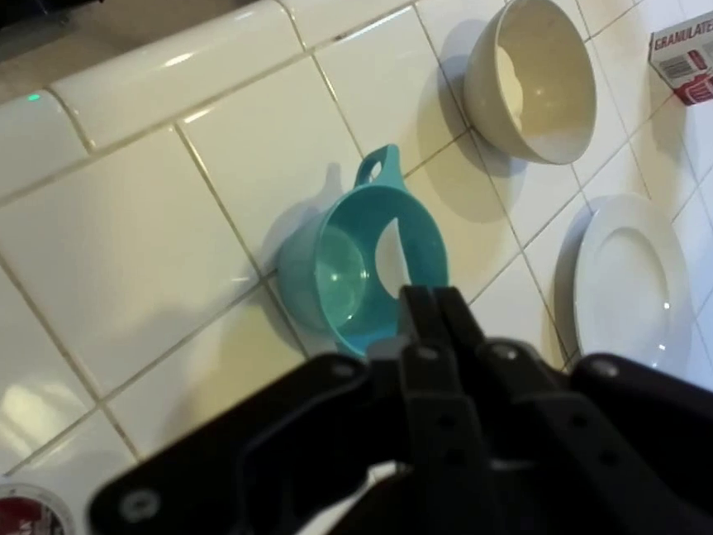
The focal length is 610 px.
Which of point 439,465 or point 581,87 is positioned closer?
point 439,465

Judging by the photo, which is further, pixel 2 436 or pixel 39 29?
pixel 39 29

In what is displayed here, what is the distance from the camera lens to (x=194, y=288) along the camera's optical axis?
1.065ft

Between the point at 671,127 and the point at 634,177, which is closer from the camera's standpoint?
the point at 634,177

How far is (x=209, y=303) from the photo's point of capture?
33.0cm

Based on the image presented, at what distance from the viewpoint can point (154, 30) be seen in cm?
121.7

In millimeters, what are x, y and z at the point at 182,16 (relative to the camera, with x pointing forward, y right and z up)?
(1260, -370, 531)

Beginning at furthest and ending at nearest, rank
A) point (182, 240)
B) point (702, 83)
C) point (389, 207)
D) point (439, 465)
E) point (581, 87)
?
point (702, 83) → point (581, 87) → point (389, 207) → point (182, 240) → point (439, 465)

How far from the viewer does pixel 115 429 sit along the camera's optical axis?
0.29 metres

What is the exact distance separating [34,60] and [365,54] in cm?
91.1

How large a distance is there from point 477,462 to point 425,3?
0.43 metres

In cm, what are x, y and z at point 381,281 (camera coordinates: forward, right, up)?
(38.7, 1.5, -0.9)

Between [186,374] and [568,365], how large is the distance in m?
0.36

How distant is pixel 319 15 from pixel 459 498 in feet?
1.21

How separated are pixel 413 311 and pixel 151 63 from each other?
23.8 centimetres

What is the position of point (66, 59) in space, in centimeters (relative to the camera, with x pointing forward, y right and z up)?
(110.5, -54.4, 39.1)

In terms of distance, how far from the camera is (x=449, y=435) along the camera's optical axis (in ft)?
0.31

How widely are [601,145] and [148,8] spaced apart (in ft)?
3.25

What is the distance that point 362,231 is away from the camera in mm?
378

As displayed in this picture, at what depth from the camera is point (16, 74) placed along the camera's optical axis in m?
1.05

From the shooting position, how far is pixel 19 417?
26.7cm

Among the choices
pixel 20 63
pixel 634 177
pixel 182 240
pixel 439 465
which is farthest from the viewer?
pixel 20 63

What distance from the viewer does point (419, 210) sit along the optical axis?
1.148 ft
